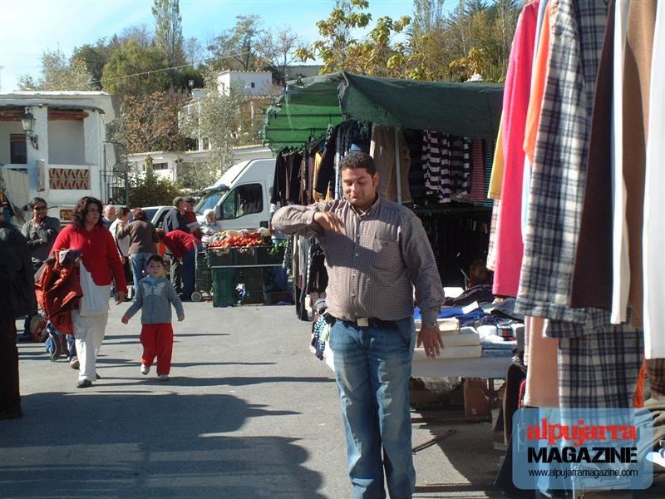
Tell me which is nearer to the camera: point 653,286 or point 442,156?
point 653,286

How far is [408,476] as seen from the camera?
5.35m

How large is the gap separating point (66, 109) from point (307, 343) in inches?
966

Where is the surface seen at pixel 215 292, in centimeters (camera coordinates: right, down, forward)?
(-232, 85, 1853)

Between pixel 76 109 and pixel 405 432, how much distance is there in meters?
31.6

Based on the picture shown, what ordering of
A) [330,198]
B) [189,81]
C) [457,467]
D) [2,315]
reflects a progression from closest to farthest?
1. [457,467]
2. [2,315]
3. [330,198]
4. [189,81]

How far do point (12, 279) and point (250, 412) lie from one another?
2424 mm

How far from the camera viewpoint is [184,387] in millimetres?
9969

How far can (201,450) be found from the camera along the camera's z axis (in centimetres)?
724

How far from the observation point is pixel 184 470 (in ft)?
22.0

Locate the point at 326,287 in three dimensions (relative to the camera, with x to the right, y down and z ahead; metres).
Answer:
(-0.04, 0.25, 6.07)

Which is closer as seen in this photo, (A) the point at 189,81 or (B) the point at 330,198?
(B) the point at 330,198

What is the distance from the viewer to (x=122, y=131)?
2207 inches

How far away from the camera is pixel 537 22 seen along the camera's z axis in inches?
146

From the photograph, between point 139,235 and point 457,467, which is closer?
point 457,467

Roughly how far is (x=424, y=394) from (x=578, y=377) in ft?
15.8

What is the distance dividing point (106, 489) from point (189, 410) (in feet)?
8.15

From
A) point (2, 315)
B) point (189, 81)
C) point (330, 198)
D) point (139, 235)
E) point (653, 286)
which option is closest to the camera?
point (653, 286)

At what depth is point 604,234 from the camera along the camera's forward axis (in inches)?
117

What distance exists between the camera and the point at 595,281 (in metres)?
2.96

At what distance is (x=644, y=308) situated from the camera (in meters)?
2.83

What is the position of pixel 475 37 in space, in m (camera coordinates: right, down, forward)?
(5.31, -7.87, 34.78)

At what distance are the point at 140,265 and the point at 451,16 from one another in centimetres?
2331
